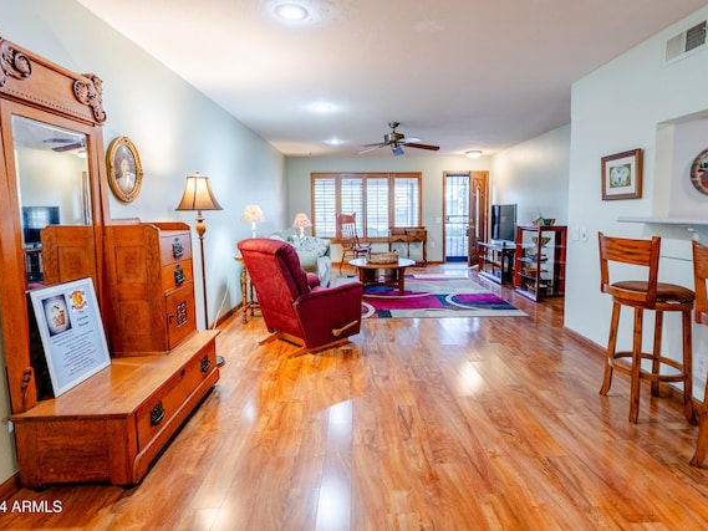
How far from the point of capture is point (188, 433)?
7.84 ft

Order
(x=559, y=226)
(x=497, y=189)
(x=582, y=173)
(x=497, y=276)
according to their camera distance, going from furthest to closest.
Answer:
(x=497, y=189) > (x=497, y=276) > (x=559, y=226) > (x=582, y=173)

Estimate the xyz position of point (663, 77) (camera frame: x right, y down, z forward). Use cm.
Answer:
(214, -130, 276)

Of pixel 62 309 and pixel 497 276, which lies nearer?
pixel 62 309

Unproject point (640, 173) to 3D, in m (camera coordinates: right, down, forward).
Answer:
(2.14, -0.69, 3.00)

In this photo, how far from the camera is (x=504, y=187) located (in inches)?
332

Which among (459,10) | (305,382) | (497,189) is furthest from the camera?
(497,189)

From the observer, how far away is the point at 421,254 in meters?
9.47

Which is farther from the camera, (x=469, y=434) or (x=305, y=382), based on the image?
(x=305, y=382)

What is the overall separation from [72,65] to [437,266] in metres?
7.59

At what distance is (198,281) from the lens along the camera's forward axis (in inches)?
165

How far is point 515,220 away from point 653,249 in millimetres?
5175

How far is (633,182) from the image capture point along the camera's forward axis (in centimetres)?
305

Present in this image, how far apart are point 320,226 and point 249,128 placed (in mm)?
3641

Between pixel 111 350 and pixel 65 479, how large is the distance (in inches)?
30.1

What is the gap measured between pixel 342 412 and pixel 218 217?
3020 mm

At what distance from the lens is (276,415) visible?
8.46 ft

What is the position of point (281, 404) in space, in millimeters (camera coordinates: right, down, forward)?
(-468, 910, 2725)

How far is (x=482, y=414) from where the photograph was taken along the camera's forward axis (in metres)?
2.51

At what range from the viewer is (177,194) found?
380 cm

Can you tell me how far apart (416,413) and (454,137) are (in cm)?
542

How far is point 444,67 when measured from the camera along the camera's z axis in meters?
3.53

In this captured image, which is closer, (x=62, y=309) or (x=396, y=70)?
(x=62, y=309)
